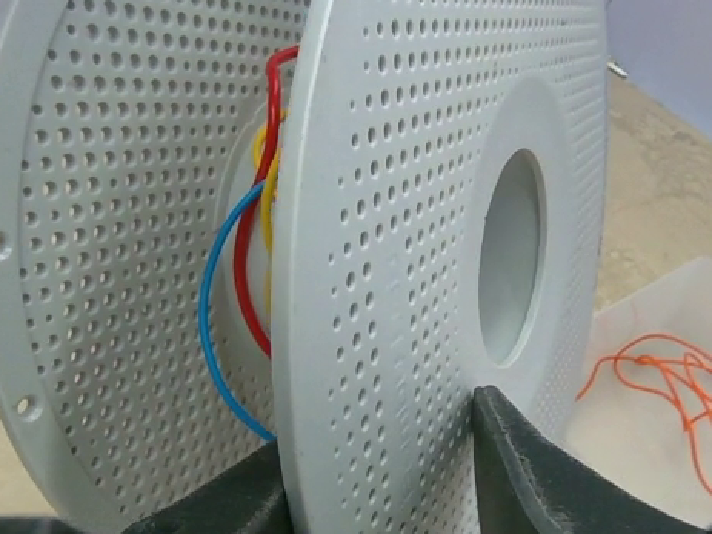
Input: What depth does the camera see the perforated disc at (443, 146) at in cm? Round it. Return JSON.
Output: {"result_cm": 11}
